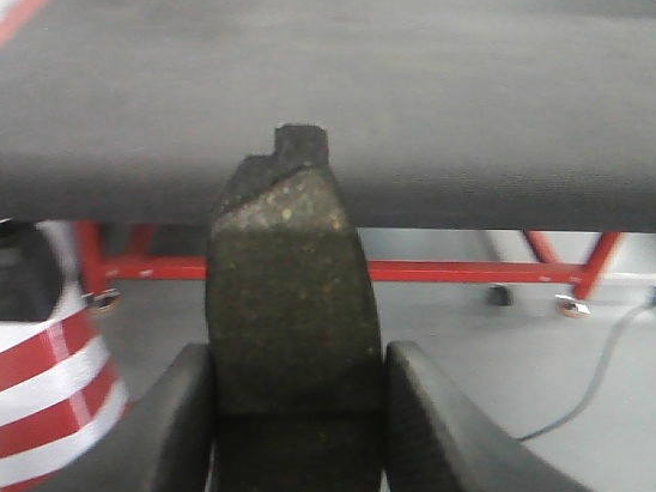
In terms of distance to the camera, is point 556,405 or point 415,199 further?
point 556,405

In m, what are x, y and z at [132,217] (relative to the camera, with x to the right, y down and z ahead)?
(-0.214, -0.031, 0.636)

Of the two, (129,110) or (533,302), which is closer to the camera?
(129,110)

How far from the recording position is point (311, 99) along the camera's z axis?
755 millimetres

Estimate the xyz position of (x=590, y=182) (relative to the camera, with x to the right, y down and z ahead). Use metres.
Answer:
(0.290, -0.070, 0.668)

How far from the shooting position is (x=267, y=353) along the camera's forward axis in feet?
0.37

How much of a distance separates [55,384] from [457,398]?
898mm

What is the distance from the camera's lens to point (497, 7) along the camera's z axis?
109.7 centimetres

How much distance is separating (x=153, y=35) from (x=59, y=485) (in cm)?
92.6

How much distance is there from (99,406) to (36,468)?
131mm

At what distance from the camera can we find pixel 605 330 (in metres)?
1.71

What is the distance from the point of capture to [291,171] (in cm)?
11.4

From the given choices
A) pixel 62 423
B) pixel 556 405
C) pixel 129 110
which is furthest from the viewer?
pixel 556 405

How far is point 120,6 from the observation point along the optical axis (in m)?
0.99

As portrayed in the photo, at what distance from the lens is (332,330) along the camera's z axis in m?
0.12

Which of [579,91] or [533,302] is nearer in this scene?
[579,91]

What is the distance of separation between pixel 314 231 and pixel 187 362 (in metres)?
0.04

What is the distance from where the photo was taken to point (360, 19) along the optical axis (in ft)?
3.28

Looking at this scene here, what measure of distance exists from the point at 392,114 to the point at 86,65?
42.4 cm

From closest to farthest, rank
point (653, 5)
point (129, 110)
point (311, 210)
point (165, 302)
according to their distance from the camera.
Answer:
point (311, 210)
point (129, 110)
point (653, 5)
point (165, 302)

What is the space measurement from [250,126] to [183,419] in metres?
0.63

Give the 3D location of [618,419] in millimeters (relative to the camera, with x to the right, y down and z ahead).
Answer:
(699, 419, 1477)

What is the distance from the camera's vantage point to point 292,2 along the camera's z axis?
1053mm
